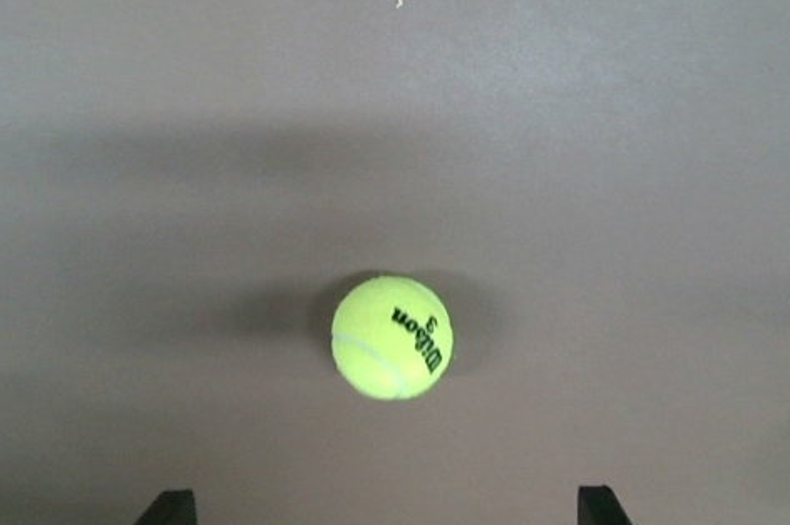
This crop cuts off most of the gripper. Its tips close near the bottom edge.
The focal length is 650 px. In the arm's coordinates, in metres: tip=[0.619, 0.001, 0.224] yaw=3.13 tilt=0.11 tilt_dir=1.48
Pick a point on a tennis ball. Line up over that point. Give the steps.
Tennis ball: pixel (390, 333)
Going straight down, the gripper lands at: (409, 297)
Gap right in the image ~ -0.010 m
Gap up in the image ~ -0.015 m
Image right, in the arm's axes = (cos(yaw), sin(yaw)) = (cos(3.13), sin(3.13)) = (-1.000, 0.012)
Image up, in the arm's axes = (-sin(yaw), cos(yaw)) = (-0.012, -1.000)
Move = gap right * image right + gap up * image up = -0.010 * (-1.000, 0.012) + (-0.015) * (-0.012, -1.000) = (0.010, 0.015) m
Goal = tip + move = (0.619, 0.001) + (0.010, 0.015) = (0.629, 0.016) m
Length of the move = sqrt(0.010**2 + 0.015**2) = 0.018 m
Already lined up (within 0.02 m)? 0.018 < 0.02, so yes
